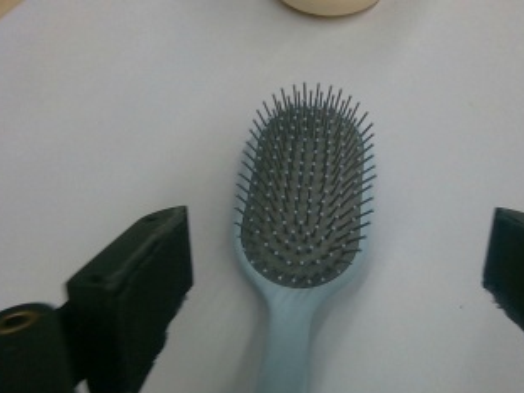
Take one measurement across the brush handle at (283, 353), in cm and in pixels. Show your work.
Real span ≈ 2.2 cm
Edge pixels: (266, 352), (309, 357)
Span in pixels = √((309 - 266)² + (357 - 352)²) = 43 px
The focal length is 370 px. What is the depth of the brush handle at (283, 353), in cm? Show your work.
Depth = focal length · real span / span in pixels = 370 · 2.2 / 43 = 18.9 cm
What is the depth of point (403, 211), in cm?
21.5
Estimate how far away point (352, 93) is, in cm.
24.8
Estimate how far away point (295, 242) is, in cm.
18.3
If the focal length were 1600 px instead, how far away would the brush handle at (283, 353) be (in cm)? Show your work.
Depth = focal length · real span / span in pixels = 1600 · 2.2 / 43 = 81.9 cm
